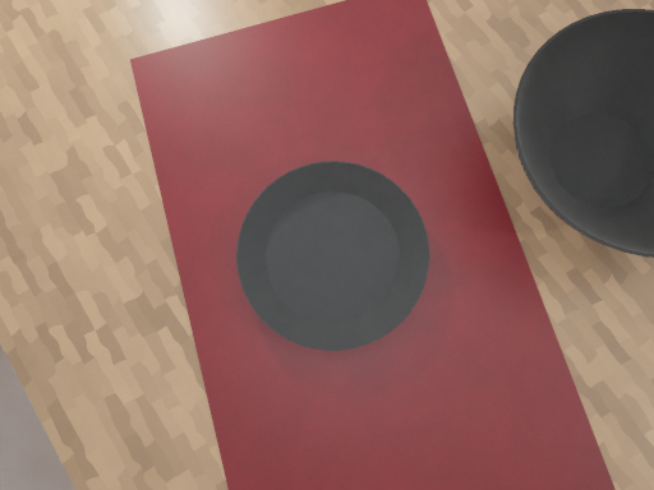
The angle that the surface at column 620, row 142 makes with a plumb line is 90 deg.
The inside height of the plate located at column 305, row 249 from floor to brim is 0.8 inches.
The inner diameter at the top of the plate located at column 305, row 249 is 7.2 inches.
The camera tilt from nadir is 12 deg.
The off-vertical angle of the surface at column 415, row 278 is 51 deg.
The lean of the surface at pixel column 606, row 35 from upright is 33 deg.
